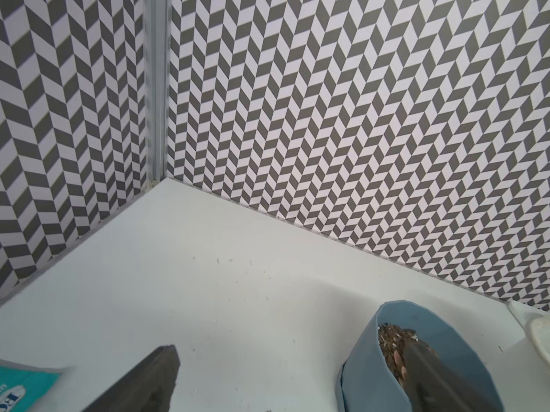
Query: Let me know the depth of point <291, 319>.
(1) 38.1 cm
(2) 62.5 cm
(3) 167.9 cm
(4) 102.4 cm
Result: 1
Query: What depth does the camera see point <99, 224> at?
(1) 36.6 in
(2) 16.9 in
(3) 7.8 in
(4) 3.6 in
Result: 2
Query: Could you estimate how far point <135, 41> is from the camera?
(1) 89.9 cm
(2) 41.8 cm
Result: 2
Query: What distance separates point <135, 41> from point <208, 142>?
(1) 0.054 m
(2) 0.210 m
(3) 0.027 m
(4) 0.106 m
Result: 2
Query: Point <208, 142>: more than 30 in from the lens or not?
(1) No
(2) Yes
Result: 1
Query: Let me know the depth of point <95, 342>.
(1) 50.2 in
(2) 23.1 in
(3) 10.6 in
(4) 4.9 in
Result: 3
